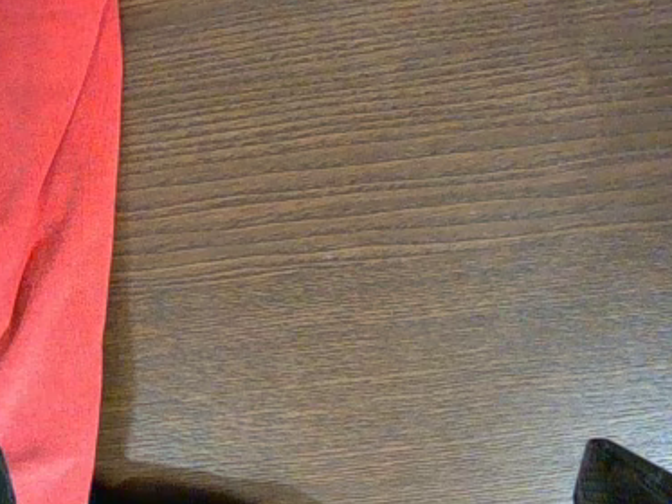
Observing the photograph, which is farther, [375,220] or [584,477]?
[375,220]

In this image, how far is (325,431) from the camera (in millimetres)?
226

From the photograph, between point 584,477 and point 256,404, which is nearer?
point 584,477

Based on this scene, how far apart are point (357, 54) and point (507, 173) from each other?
0.068m

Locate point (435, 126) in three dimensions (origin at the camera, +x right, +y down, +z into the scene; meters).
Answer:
(0.035, -0.045, 0.213)

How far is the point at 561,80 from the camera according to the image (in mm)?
211

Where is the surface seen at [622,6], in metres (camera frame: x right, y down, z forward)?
(0.098, -0.084, 0.208)

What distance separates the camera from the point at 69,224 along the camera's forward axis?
0.203 meters

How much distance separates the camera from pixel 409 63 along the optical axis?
0.690 feet

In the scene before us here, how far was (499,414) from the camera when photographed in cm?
22.5

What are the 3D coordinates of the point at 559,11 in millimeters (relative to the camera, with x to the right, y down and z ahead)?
(77, -83, 208)

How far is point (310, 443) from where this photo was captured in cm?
22.7

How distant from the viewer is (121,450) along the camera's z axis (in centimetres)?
22.8

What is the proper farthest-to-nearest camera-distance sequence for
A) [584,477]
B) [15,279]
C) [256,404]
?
1. [256,404]
2. [15,279]
3. [584,477]

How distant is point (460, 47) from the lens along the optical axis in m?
0.210

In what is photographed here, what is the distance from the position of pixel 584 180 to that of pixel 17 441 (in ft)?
0.737

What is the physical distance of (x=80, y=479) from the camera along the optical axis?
0.676ft

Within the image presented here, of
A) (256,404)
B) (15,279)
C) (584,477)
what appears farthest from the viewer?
(256,404)

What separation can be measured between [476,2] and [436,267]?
0.307 feet

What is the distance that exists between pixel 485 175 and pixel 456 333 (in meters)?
0.059

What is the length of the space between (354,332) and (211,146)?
87 millimetres

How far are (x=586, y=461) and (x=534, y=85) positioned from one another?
15.0 centimetres
